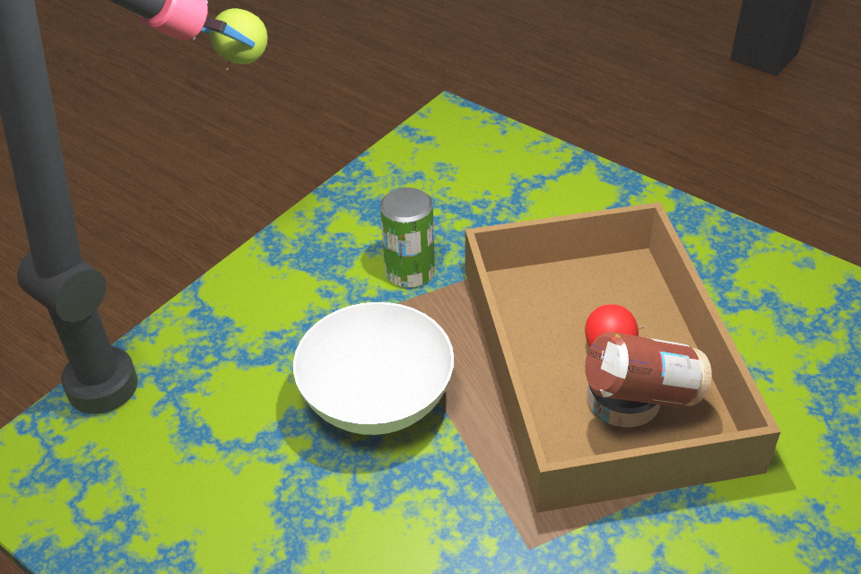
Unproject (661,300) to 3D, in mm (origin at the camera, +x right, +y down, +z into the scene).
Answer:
(296, 18, 1327)

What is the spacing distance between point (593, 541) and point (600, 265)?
41.7cm

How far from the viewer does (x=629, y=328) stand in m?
1.218

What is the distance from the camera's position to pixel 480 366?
1.261 m

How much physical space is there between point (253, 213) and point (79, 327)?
4.806ft

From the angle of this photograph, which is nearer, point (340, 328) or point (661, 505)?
point (661, 505)

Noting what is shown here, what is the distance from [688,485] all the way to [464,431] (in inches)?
10.05

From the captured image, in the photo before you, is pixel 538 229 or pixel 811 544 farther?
pixel 538 229

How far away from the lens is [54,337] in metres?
2.306

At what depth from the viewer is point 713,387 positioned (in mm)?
1225

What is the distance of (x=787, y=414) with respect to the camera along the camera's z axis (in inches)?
47.17

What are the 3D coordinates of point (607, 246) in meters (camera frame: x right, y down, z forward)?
(0.236, -0.054, 1.380)

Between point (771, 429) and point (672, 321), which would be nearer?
point (771, 429)

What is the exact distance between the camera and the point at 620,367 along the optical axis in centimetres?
107.7

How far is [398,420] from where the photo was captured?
44.17 inches

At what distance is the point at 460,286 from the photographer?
1.359 meters

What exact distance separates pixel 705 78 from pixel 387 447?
2110mm
